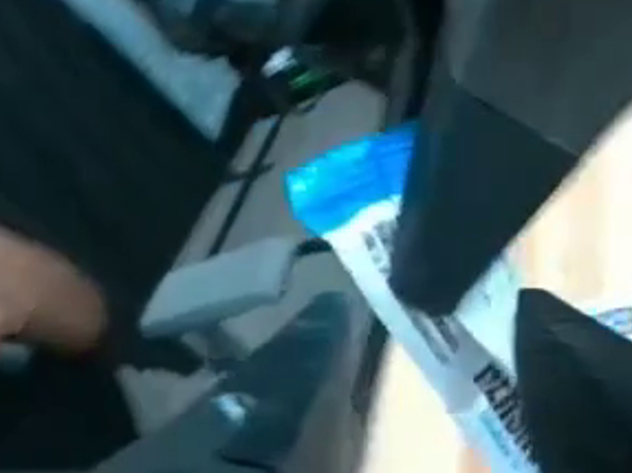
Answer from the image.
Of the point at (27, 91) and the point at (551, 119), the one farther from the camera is the point at (27, 91).
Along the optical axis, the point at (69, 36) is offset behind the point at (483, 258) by 236 centimeters.
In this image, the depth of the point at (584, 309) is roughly 35 centimeters.
